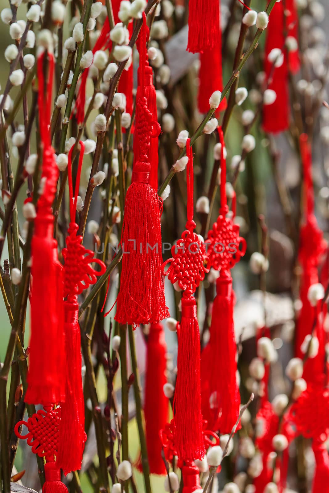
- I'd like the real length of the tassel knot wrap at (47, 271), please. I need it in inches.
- About 7.9 inches
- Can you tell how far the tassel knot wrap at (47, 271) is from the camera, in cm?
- About 39.6 centimeters
